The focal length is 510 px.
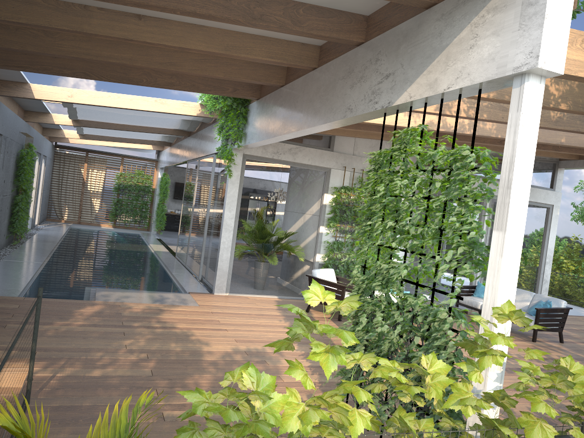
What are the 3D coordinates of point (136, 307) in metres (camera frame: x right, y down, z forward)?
(-2.32, 1.32, 7.56)

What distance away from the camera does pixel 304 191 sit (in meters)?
9.89

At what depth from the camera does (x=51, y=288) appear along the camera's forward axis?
335 inches

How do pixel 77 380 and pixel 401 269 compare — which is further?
pixel 77 380

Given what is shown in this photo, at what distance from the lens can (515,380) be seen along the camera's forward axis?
20.7 ft

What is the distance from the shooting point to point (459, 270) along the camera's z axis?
3.28 meters

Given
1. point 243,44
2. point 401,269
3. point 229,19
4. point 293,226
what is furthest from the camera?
point 293,226

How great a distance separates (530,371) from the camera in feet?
9.06

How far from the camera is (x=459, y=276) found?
322cm

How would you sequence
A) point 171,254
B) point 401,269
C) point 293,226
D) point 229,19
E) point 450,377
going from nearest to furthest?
1. point 450,377
2. point 401,269
3. point 229,19
4. point 293,226
5. point 171,254

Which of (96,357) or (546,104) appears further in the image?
(546,104)

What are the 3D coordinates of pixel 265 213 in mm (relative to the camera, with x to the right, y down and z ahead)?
(-506, -114, 9642)

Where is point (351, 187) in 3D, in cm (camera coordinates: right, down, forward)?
(118, -62, 997)

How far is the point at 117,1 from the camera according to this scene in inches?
161

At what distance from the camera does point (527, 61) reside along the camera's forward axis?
285 cm

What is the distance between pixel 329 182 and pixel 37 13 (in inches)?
244

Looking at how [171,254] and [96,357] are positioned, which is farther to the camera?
[171,254]

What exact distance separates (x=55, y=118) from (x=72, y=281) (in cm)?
580

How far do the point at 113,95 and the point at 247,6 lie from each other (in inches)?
242

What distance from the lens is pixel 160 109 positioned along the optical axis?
10027 mm

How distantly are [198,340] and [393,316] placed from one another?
10.2 feet

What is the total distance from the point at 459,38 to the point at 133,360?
425 centimetres

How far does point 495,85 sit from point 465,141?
653 cm
